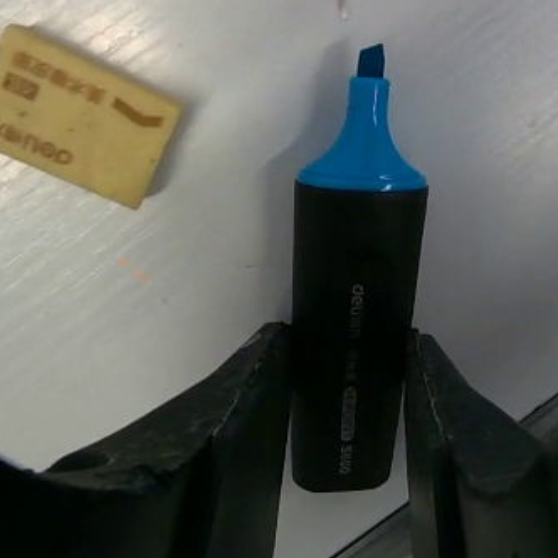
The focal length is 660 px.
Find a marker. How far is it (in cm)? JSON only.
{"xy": [360, 197], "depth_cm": 12.7}
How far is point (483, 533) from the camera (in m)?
0.048
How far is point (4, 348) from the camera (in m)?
0.139
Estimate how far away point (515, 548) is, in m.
0.041
